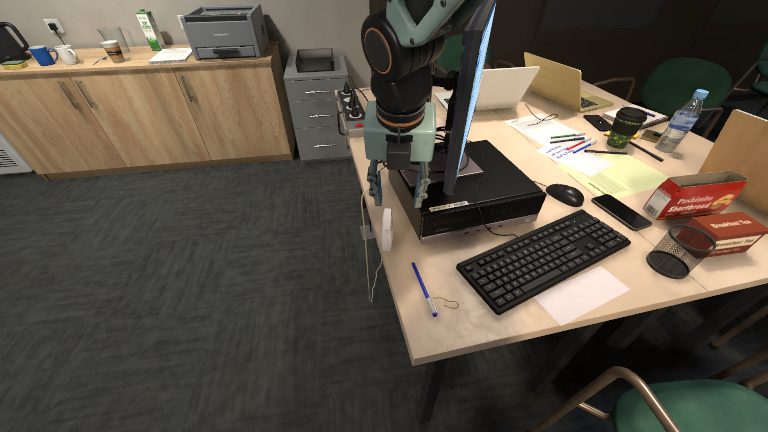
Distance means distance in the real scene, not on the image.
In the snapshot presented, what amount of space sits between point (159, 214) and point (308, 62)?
1447mm

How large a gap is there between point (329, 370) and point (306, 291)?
420 millimetres

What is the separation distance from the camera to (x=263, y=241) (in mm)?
1833

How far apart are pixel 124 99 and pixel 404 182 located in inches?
86.36

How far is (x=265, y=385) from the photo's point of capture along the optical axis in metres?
1.239

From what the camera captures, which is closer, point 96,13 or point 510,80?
point 510,80

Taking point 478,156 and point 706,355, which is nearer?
point 478,156

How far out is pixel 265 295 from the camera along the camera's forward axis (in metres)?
1.553

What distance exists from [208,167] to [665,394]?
2781mm

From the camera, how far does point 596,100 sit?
58.11 inches

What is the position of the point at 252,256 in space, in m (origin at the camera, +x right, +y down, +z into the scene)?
(-0.736, 0.227, 1.746)

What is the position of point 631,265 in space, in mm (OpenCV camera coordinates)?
(591, 118, 745)

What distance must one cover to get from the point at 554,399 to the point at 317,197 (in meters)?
1.682

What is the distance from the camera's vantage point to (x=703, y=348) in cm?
134.6

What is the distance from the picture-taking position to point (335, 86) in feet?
6.915

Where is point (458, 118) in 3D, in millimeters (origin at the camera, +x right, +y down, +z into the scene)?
(132, -172, 550)

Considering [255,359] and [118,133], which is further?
[118,133]

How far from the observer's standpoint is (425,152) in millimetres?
427

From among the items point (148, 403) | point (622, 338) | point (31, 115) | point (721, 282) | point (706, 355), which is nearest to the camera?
point (721, 282)

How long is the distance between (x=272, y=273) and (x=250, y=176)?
0.999 metres

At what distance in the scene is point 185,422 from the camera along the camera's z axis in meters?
1.144

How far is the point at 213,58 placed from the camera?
196.3 centimetres

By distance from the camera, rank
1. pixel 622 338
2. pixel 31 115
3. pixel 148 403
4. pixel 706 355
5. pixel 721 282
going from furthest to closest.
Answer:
pixel 31 115
pixel 706 355
pixel 148 403
pixel 622 338
pixel 721 282
